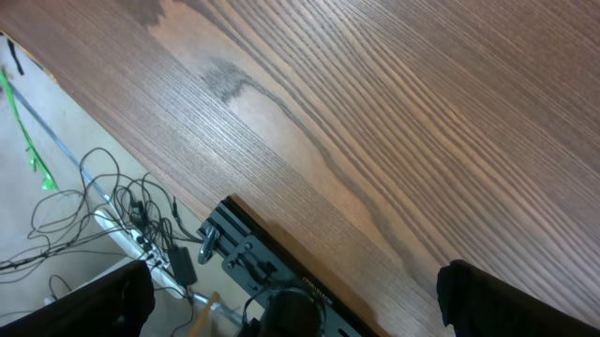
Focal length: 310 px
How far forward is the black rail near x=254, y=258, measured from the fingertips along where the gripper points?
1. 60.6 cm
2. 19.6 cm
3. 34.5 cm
2. 19.6 cm
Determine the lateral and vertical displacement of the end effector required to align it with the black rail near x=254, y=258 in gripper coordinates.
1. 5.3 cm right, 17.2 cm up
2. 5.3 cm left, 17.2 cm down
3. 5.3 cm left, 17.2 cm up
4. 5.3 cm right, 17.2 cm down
2. 5.3 cm left, 17.2 cm down
